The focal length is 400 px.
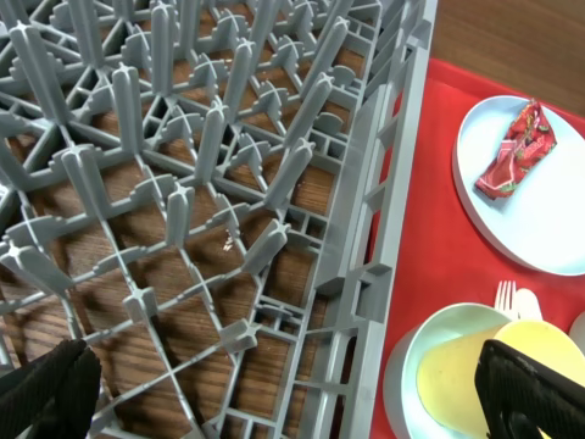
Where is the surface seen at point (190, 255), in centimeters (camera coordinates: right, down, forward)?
(-6.9, 2.4, 26.7)

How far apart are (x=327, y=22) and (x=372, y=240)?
0.20 metres

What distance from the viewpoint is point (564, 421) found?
0.07 m

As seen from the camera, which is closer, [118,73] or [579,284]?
[118,73]

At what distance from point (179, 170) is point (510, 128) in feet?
1.03

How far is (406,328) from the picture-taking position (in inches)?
11.76

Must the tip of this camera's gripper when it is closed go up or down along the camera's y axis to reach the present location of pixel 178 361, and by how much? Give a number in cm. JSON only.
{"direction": "down", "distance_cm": 5.4}

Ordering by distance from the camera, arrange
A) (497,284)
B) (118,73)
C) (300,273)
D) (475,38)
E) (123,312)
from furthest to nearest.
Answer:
(475,38) → (497,284) → (300,273) → (123,312) → (118,73)

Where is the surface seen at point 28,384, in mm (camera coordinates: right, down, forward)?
(-48, 30, 71)

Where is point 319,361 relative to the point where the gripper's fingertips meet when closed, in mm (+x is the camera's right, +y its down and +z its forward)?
(19, 54, 150)

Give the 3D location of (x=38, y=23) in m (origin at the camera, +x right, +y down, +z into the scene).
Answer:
(-0.178, -0.137, 0.273)

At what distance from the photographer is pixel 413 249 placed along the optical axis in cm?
32.5

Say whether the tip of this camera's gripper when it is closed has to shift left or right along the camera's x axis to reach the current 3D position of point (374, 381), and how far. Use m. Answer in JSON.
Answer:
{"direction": "right", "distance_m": 0.039}

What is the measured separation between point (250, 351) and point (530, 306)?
0.24 meters

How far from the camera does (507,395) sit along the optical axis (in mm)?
82

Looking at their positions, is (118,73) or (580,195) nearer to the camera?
(118,73)

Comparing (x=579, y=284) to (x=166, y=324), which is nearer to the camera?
(x=166, y=324)

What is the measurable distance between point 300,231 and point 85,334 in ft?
0.50

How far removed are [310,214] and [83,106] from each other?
6.73 inches

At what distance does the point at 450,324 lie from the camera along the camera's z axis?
0.862 ft

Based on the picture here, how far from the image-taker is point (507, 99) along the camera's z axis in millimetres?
389

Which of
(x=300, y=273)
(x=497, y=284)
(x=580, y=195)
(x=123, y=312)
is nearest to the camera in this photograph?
(x=123, y=312)

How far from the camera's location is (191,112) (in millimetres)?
293

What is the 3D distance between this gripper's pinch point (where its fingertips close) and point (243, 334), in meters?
0.14

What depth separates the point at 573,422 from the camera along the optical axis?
6.4 cm

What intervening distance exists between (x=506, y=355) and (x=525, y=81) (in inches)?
18.41

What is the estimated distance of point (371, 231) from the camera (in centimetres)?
25.8
